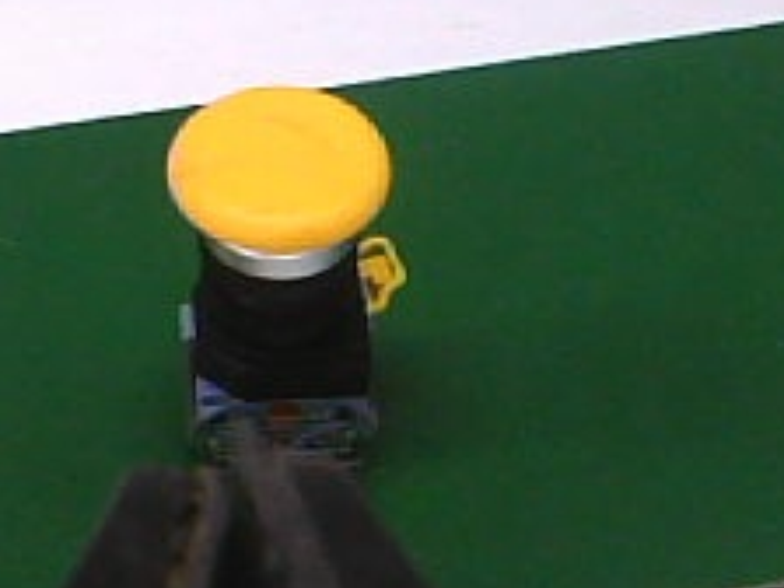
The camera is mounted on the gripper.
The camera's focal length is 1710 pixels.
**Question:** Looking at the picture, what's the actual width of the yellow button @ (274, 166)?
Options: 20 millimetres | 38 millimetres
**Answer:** 38 millimetres

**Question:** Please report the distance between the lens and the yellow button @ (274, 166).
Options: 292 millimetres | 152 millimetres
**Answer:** 292 millimetres

